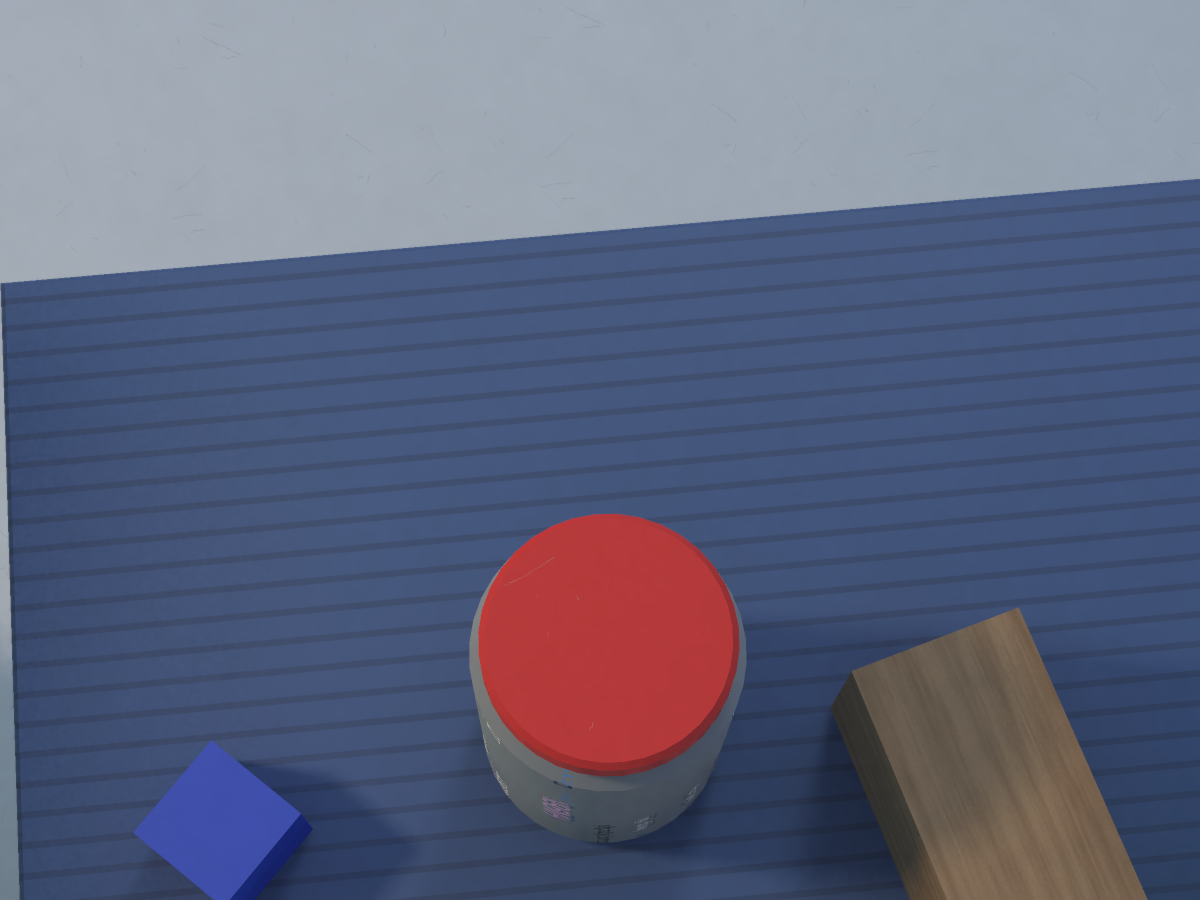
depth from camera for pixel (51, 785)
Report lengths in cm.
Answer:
84 cm
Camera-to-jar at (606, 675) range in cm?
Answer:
70 cm
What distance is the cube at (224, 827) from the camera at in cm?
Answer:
80 cm
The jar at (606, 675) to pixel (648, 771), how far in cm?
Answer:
3 cm
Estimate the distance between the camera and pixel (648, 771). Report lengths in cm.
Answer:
71 cm
